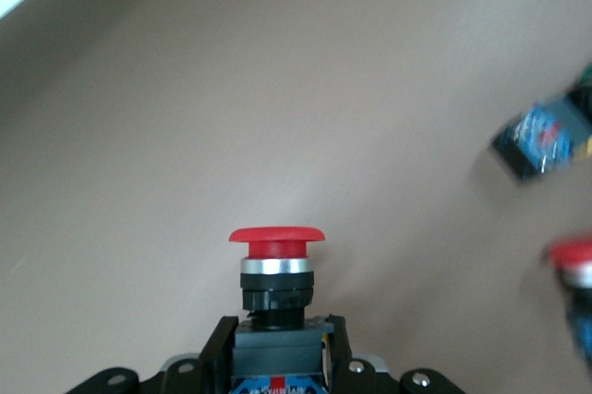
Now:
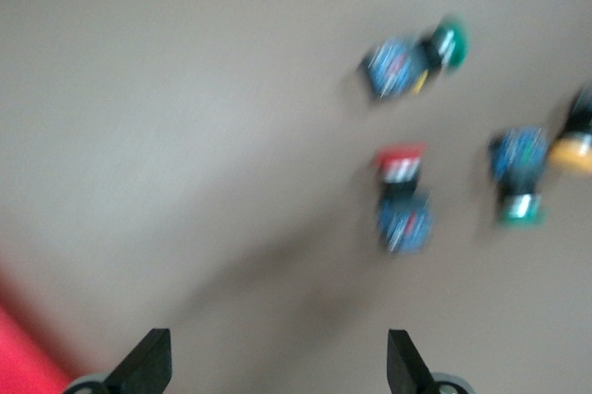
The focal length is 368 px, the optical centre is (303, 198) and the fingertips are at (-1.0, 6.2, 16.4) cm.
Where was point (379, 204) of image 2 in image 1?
[570, 315]
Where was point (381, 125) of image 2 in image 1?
[543, 207]
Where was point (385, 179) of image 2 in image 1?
[571, 283]
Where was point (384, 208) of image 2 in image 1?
[586, 326]
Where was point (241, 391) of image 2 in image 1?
out of view
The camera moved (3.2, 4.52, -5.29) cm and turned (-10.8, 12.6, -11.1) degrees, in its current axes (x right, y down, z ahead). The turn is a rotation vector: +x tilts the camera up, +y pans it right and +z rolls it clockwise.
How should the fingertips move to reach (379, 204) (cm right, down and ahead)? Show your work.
In image 1: (570, 315)
Lens distortion: small
With the camera's turn undone = (570, 315) rotated by (10.8, -12.6, 11.1) degrees = (437, 268)
Disparity in y = 268 - 204 = 64 px
Pixels from centre = 268 - 198 = 70 px
Depth = (focal length * move down - pixels from centre * move ahead) / disparity = (368 * 4.52 - 70 * (-5.29)) / 64 = (1663.36 - (-370.3)) / 64 = 2033.66 / 64 = 31.8 cm
Right of the camera = (x - centre x) * depth / focal length = (379 - 303) * 31.8 / 368 = 6.6 cm
Down from the camera = (y - centre y) * depth / focal length = (204 - 198) * 31.8 / 368 = 0.5 cm
From the fingertips = (right, down, depth) - fingertips = (6.6, 0.5, 31.8) - (-1.0, 6.2, 16.4) = (7.6, -5.7, 15.4) cm
Would the fingertips close on that exact spot? no
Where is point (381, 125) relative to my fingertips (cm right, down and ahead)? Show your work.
In image 1: (543, 207)
Lens distortion: small
With the camera's turn undone = (543, 207) rotated by (10.8, -12.6, 11.1) degrees = (442, 174)
Disparity in x = 442 - 381 = 61 px
Pixels from centre = 442 - 303 = 139 px
Depth = (focal length * move right - pixels from centre * move ahead) / disparity = (368 * 3.2 - 139 * (-5.29)) / 61 = (1177.6 - (-735.31)) / 61 = 1912.91 / 61 = 31.4 cm
Right of the camera = (x - centre x) * depth / focal length = (381 - 303) * 31.4 / 368 = 6.7 cm
Down from the camera = (y - centre y) * depth / focal length = (125 - 198) * 31.4 / 368 = -6.2 cm
From the fingertips = (right, down, depth) - fingertips = (6.7, -6.2, 31.4) - (-1.0, 6.2, 16.4) = (7.7, -12.4, 15.0) cm
Would the fingertips close on that exact spot? no
